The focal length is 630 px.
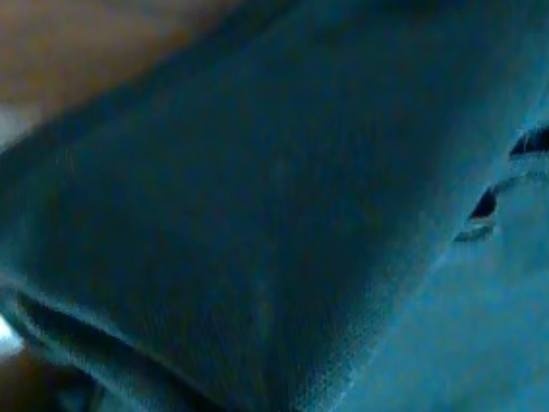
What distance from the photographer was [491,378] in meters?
0.27

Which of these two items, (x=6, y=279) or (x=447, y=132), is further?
(x=447, y=132)

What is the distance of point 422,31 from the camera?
203 millimetres

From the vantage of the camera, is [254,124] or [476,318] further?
[476,318]

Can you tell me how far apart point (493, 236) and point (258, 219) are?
0.375ft

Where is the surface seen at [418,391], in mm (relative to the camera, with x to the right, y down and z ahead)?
(60, 78, 261)

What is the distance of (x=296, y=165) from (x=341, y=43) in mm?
43

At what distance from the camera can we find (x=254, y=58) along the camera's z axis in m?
0.19

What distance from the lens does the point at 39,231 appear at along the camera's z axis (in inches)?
6.91

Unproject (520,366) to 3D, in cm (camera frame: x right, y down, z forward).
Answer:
(11.0, 7.1, 27.8)

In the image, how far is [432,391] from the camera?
0.866 ft

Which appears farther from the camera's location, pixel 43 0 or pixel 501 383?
pixel 501 383

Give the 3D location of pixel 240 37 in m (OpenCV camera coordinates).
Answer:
(-0.010, -0.051, 0.191)

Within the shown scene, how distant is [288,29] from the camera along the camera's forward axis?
0.20 meters

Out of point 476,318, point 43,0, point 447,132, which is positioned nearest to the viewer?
point 43,0

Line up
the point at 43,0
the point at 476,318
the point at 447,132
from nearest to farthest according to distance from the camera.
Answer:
1. the point at 43,0
2. the point at 447,132
3. the point at 476,318

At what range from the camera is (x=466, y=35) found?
206mm

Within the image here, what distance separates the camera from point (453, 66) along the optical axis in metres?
0.20

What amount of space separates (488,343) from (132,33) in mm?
191

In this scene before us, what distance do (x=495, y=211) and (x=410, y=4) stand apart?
3.47 inches

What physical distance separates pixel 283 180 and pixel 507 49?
0.09 metres

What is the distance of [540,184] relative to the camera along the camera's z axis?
246 mm

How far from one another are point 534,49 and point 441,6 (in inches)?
1.48
